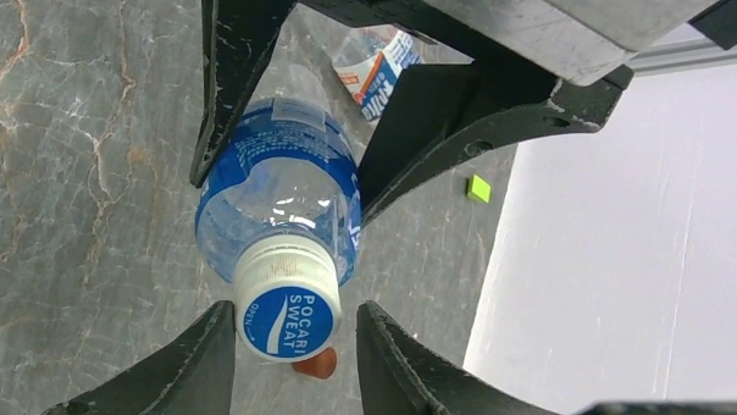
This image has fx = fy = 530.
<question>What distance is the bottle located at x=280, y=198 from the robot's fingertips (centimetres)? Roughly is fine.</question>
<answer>4 centimeters.</answer>
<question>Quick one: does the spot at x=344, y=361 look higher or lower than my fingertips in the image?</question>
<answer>Lower.</answer>
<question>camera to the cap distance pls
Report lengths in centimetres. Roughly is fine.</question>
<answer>14 centimeters.</answer>
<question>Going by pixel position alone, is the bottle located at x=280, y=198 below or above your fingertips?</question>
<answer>Above.</answer>
